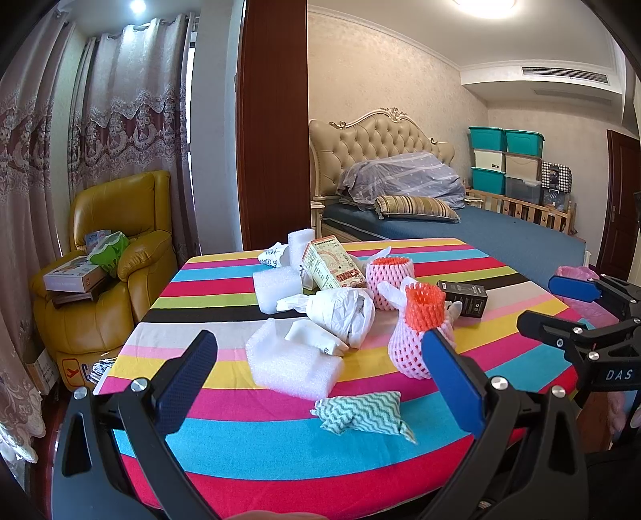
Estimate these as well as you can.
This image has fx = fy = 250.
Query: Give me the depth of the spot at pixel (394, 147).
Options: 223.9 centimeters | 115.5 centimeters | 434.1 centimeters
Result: 223.9 centimeters
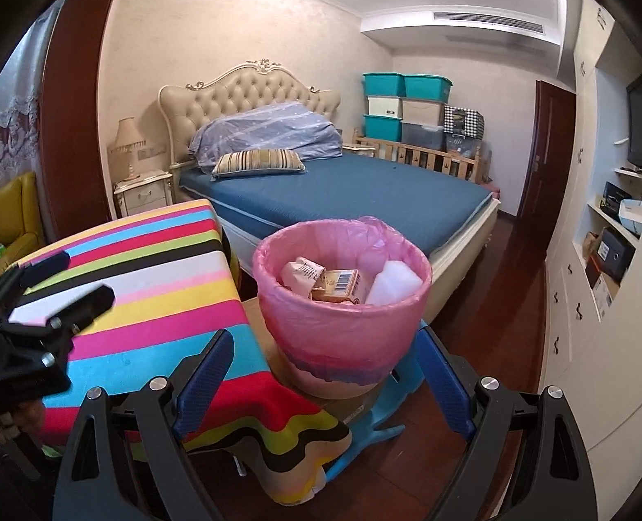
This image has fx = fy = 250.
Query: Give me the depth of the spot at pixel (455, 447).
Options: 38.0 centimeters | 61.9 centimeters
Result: 61.9 centimeters
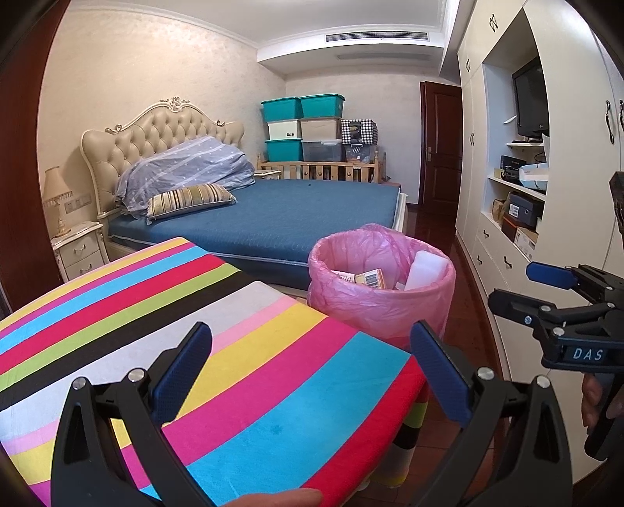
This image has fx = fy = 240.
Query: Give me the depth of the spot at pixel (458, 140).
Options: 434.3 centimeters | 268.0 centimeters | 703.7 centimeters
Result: 268.0 centimeters
